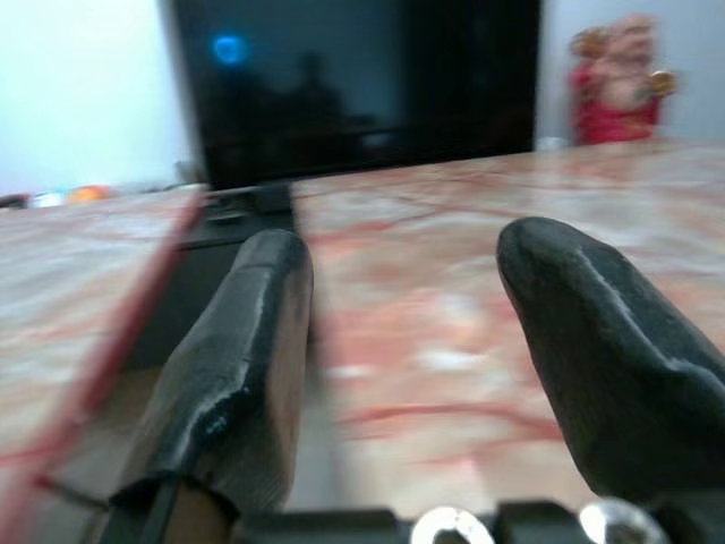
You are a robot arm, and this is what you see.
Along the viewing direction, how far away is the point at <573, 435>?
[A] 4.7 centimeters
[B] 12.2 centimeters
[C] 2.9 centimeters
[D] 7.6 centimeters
[D] 7.6 centimeters
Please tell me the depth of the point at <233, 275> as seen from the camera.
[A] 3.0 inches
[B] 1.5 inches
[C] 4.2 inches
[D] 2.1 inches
[A] 3.0 inches
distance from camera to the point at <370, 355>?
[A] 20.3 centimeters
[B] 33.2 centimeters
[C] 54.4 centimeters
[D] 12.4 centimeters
[B] 33.2 centimeters
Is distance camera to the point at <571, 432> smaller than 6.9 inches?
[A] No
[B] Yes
[B] Yes
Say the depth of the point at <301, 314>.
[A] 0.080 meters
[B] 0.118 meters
[A] 0.080 meters
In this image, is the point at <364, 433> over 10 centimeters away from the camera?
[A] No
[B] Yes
[B] Yes
